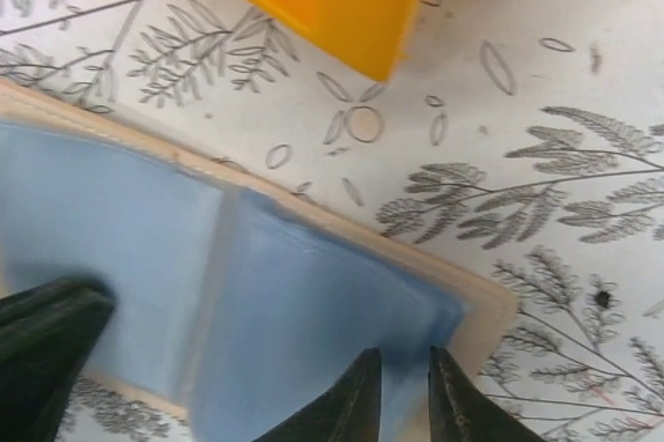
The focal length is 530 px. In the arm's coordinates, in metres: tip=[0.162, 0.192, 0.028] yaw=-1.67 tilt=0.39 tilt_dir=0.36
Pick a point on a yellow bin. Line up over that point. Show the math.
Yellow bin: pixel (356, 10)
Spot straight below the gripper: (410, 341)
Error right in the image ≈ -0.001 m
Error up in the image ≈ 0.089 m
Image right, in the arm's axes = (cos(yaw), sin(yaw)) = (cos(-1.67), sin(-1.67)) = (-0.099, -0.995)
Image up, in the arm's axes = (-sin(yaw), cos(yaw)) = (0.995, -0.099)
Move = error right × image right + error up × image up = -0.001 × (-0.099, -0.995) + 0.089 × (0.995, -0.099) = (0.089, -0.008) m
New position = tip + move = (0.162, 0.192) + (0.089, -0.008) = (0.251, 0.184) m
Distance to move = √(0.089² + (-0.008)²) = 0.089 m
Lined up already (within 0.02 m)? 0.089 ≥ 0.02, so no
